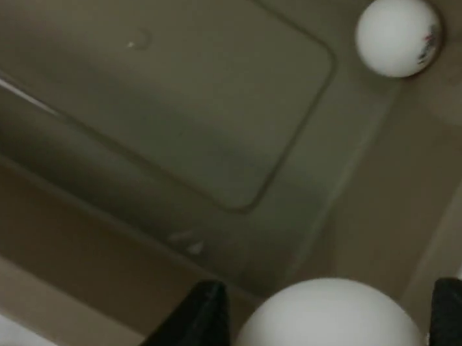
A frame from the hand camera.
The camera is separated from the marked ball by 26.7 cm.
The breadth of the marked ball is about 4.0 cm.
